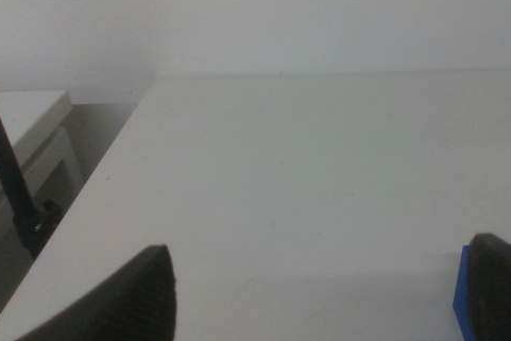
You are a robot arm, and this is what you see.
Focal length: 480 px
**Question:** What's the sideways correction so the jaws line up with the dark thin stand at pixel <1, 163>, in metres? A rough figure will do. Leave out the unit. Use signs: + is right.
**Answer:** -0.26

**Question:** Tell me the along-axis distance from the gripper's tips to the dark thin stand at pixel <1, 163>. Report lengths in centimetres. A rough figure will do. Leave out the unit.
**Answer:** 28

